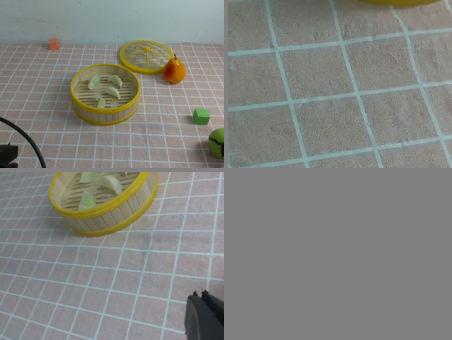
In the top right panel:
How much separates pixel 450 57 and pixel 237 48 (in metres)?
0.165

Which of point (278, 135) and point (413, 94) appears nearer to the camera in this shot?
point (278, 135)

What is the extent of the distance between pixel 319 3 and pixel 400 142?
0.380 feet

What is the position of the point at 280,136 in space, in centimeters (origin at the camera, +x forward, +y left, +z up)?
(30.5, 3.7, -3.3)

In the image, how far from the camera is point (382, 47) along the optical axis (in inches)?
14.51

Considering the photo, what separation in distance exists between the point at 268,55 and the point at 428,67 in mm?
123

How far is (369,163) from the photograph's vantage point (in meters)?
0.322

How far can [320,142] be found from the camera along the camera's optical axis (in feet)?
1.028

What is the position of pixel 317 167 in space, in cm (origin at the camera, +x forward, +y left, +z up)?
(30.4, 1.4, -5.2)

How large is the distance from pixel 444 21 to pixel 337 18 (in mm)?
92

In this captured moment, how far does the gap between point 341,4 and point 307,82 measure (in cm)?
7.3

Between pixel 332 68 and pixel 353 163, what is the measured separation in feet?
0.229

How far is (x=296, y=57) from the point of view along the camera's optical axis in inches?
13.30

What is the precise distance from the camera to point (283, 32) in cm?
34.3

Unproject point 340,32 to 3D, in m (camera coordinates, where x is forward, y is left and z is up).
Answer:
(0.360, 0.000, 0.037)

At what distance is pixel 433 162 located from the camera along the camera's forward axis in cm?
34.3

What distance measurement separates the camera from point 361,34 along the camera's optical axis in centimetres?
36.5

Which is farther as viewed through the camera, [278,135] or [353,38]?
[353,38]

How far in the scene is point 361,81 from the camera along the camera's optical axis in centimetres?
34.8

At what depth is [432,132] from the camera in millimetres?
354
